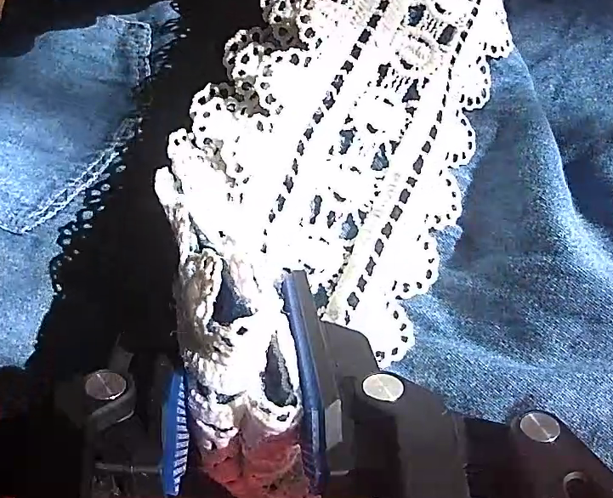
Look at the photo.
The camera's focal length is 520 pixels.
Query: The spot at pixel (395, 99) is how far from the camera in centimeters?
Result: 12.2 centimeters
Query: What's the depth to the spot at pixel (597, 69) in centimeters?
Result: 15.6 centimeters
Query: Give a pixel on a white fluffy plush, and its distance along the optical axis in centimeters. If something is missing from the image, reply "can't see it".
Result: can't see it
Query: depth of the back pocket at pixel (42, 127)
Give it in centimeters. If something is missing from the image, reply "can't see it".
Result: 16.7 centimeters
